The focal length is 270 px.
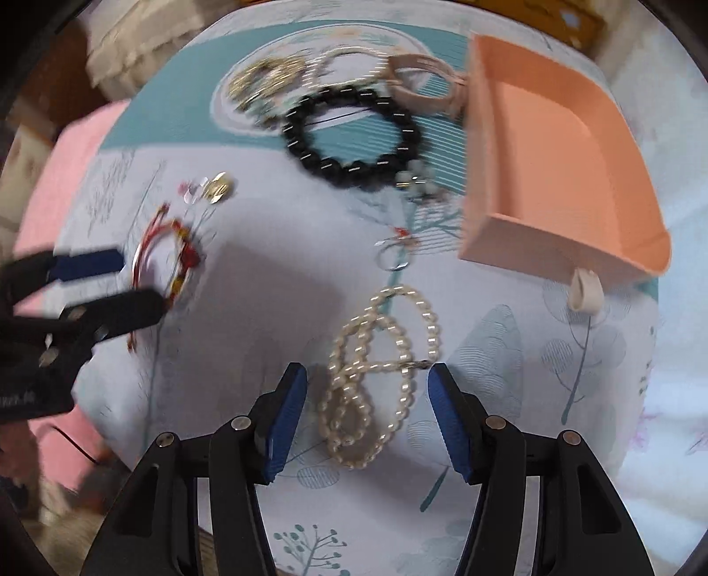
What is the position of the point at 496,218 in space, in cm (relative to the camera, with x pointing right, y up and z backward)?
(4.7, 3.1, -8.7)

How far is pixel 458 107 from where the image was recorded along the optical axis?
134 mm

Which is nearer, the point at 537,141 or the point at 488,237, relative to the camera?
the point at 488,237

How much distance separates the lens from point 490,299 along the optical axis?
0.125 m

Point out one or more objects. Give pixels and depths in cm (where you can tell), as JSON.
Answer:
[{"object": "silver ring", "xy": [391, 257]}, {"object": "looped pearl necklace", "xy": [380, 367]}, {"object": "black bead bracelet", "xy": [354, 133]}, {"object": "open orange box", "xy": [553, 146], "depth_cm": 13.3}]

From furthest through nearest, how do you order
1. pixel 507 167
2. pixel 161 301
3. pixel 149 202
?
1. pixel 149 202
2. pixel 507 167
3. pixel 161 301

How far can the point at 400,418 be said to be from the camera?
4.74 inches

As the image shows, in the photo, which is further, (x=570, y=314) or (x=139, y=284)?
(x=139, y=284)

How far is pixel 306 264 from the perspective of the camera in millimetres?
135

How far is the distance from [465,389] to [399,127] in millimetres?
152

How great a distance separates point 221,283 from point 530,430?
188 mm

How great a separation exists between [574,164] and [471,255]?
0.124 meters

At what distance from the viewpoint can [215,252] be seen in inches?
5.55

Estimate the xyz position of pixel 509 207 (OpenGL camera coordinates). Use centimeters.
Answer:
(8.0, 5.4, -12.8)

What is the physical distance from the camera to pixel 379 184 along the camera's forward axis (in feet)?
0.454

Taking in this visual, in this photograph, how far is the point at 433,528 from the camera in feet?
0.358

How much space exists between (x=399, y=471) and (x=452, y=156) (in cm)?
17.6

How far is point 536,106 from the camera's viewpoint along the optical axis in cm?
13.9
